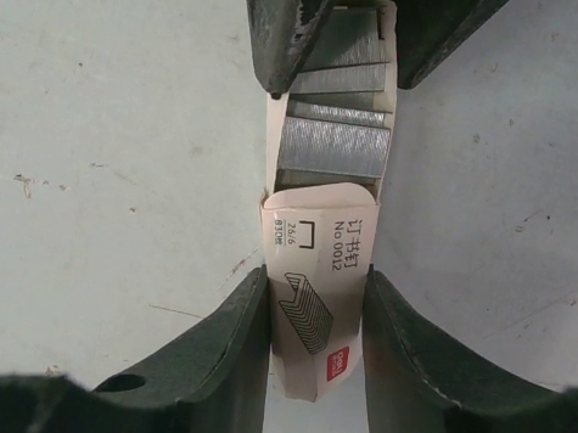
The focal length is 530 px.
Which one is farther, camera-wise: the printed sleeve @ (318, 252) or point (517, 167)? point (517, 167)
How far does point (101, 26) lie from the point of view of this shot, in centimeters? 12.5 centimeters
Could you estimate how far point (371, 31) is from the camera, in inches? 4.6 inches
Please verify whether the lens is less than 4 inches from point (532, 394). yes
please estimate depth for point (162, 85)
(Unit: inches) 5.1 inches
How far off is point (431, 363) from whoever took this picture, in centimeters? 8.1 centimeters
